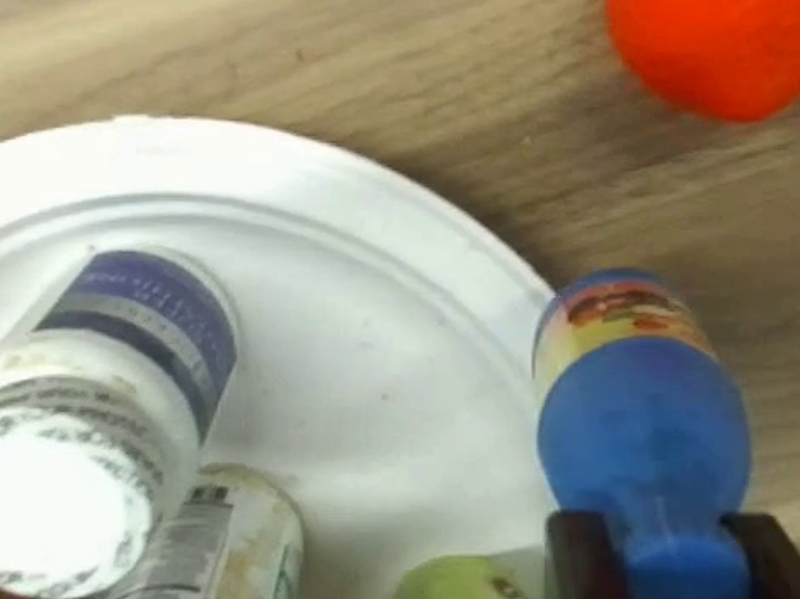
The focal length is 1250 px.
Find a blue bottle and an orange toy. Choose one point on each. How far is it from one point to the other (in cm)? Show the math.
Blue bottle: at (644, 427), depth ≈ 18.7 cm
Orange toy: at (727, 0), depth ≈ 22.5 cm
Gap in the image plane ≈ 8.0 cm
Depth gap = 22.5 - 18.7 = 3.8 cm
Distance = √(gap in the image plane² + depth gap²) = √(8.0² + 3.8²) = 8.9 cm
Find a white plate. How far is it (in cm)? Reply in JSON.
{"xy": [402, 370], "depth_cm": 29.7}
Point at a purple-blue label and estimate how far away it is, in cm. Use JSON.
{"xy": [143, 317], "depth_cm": 24.9}
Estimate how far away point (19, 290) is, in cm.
28.5
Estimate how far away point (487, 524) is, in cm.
31.4
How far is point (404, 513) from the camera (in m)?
0.314
